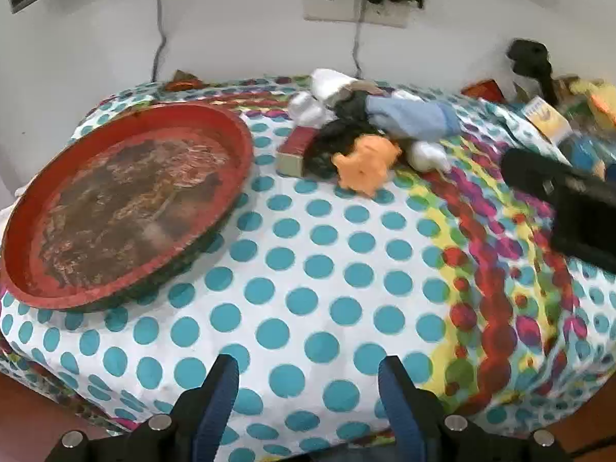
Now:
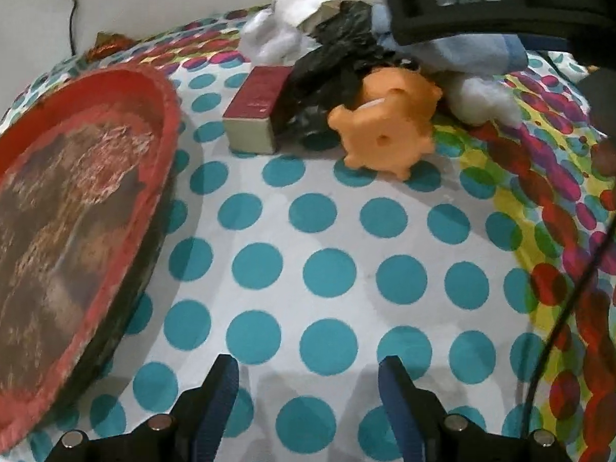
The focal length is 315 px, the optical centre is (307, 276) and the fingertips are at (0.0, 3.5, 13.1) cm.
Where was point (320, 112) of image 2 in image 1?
[329, 156]
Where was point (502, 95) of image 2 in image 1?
[437, 153]
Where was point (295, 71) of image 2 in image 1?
[320, 132]
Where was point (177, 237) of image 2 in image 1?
[242, 210]
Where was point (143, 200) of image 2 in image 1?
[222, 190]
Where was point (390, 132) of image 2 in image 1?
[364, 169]
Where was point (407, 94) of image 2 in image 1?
[374, 150]
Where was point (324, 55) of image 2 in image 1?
[337, 124]
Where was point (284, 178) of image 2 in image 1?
[305, 189]
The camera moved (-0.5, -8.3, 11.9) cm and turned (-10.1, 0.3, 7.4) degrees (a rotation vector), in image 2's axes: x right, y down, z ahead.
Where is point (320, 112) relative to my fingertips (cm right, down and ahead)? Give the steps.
In image 1: (329, 156)
Lens distortion: too large to triangulate
Depth by eye ≈ 15.8 cm
Right of the camera ≈ 0.7 cm
Down from the camera ≈ -9.1 cm
Offset = (right, down, depth) - fingertips = (0.7, -9.1, 15.8) - (0.0, 3.5, 13.1) = (0.7, -12.6, 2.7) cm
Between the fingers? no
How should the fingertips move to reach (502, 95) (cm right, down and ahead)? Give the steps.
In image 1: (437, 153)
Lens distortion: too large to triangulate
Depth by eye ≈ 14.1 cm
Right of the camera ≈ 11.9 cm
Down from the camera ≈ -11.0 cm
Offset = (right, down, depth) - fingertips = (11.9, -11.0, 14.1) - (0.0, 3.5, 13.1) = (11.9, -14.5, 1.0) cm
Between the fingers? no
